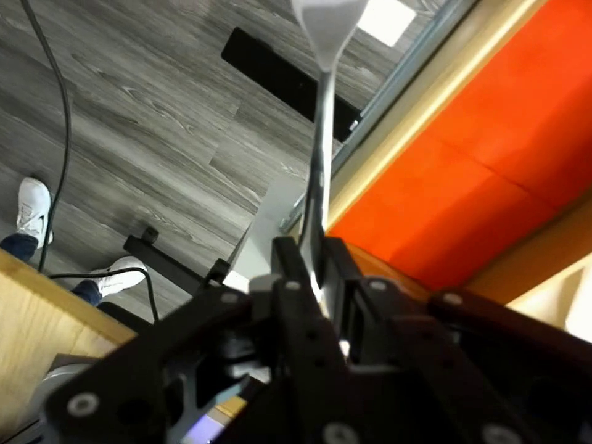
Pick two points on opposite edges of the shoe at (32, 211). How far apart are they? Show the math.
Physical size ≈ 21.1 cm
Edges: (30, 235), (37, 179)
Size in pixels = √((37 - 30)² + (235 - 179)²) = 56 px
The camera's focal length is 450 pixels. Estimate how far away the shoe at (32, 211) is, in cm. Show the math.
Distance = focal length × physical size / size in pixels = 450 × 21.1 / 56 = 169.6 cm
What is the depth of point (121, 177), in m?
1.479
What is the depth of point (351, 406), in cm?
7.5
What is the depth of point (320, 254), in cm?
17.0
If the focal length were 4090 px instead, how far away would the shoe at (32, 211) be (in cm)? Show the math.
Distance = focal length × physical size / size in pixels = 4090 × 21.1 / 56 = 1541.1 cm
